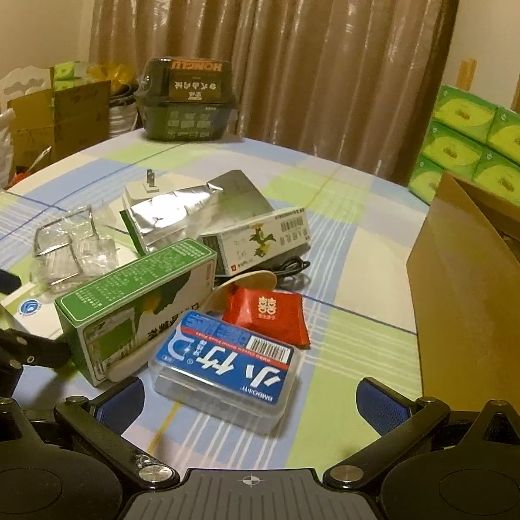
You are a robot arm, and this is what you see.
Prompt: In a selfie-style mirrored version of this photo, is the brown cardboard box at pixel (507, 293) on the right side?
Response: no

Prompt: Is the horizontal gap from the brown cardboard box at pixel (507, 293) to the left edge bigger than half the image width?
Response: yes

